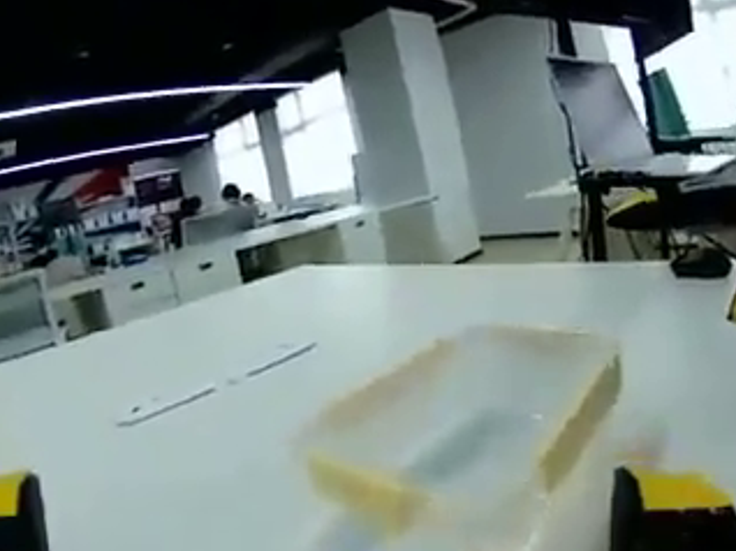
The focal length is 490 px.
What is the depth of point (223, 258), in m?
2.707
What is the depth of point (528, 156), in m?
4.665
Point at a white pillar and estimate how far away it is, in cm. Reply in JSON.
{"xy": [413, 158], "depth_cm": 440.5}
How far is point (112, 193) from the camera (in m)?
5.815
